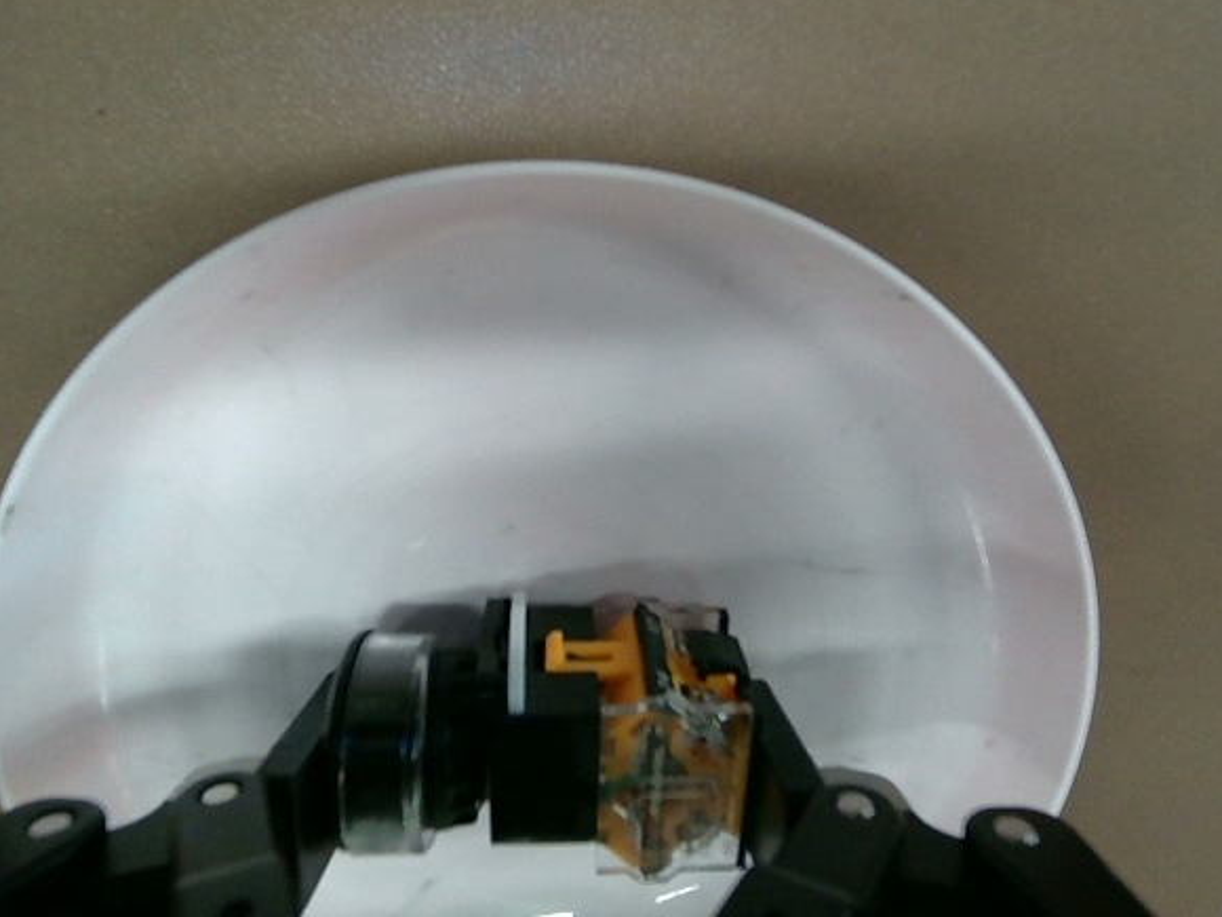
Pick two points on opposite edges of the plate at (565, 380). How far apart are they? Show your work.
Physical span ≈ 16.3 cm
Edge pixels: (4, 488), (1072, 499)
Span in the image = √((1072 − 4)² + (499 − 488)²) = 1068 px
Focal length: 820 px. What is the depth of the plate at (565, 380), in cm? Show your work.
Distance = focal length × physical span / span in the image = 820 × 16.3 / 1068 = 12.5 cm
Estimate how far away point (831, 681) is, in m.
0.15
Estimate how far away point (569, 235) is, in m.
0.12
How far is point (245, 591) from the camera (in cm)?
14.3
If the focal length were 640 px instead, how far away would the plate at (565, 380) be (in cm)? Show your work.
Distance = focal length × physical span / span in the image = 640 × 16.3 / 1068 = 9.8 cm
